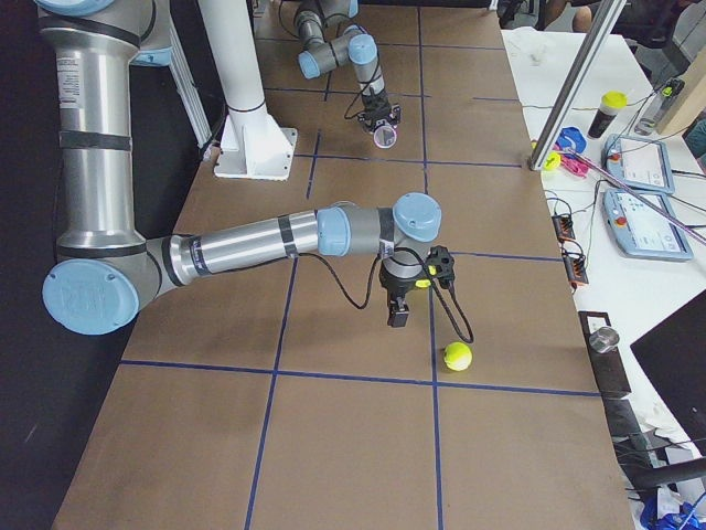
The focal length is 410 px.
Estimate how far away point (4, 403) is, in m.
0.796
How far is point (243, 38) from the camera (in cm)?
110.3
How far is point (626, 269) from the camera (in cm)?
132.5
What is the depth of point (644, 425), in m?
1.028
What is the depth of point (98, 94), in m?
0.542
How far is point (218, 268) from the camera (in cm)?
74.8
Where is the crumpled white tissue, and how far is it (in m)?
(531, 46), 2.107 m
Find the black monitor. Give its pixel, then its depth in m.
(673, 351), 0.881 m
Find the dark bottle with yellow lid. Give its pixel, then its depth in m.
(611, 102), 1.559 m
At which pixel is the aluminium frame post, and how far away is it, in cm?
(606, 17), 101.6 cm
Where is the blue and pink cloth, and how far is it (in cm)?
(573, 138), 167.6 cm
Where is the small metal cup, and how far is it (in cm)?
(602, 340), 107.8 cm
